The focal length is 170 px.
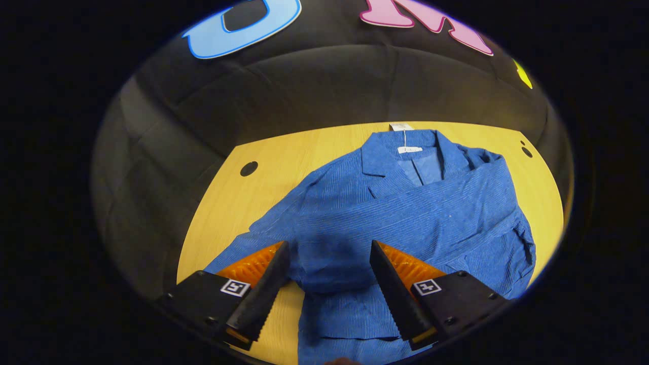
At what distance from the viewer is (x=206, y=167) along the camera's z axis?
48.3 cm

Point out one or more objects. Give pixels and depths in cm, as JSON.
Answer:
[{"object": "shirt", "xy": [405, 212], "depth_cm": 21.5}]

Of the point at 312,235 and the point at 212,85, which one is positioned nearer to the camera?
the point at 312,235

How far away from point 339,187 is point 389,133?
19.4 cm

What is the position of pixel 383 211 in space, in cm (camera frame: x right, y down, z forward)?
(8.4, 4.2, 22.7)

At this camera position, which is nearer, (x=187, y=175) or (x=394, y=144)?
(x=394, y=144)

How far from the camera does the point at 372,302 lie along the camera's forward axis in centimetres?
13.4

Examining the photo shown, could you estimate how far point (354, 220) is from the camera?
0.748 ft

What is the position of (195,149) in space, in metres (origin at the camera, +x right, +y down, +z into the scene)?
(-0.461, -0.148, 0.427)

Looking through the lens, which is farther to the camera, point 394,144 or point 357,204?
point 394,144

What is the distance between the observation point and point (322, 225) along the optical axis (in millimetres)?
233

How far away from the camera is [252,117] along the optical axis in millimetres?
404

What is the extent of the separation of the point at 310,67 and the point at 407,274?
426 mm

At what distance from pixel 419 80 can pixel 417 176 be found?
0.278 meters

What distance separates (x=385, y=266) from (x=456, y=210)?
7.06 inches

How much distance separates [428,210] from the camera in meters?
0.206

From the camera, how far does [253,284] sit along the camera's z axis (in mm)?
74

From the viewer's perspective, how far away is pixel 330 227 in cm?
22.8
